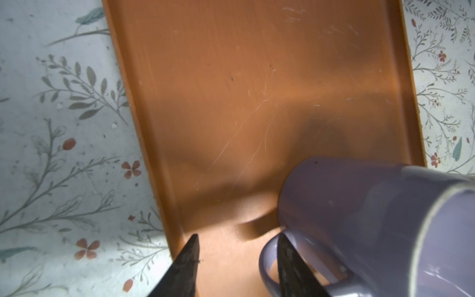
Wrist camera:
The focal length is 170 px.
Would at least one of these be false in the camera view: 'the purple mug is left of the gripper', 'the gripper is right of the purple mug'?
yes
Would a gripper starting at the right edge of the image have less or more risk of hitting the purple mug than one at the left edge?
more
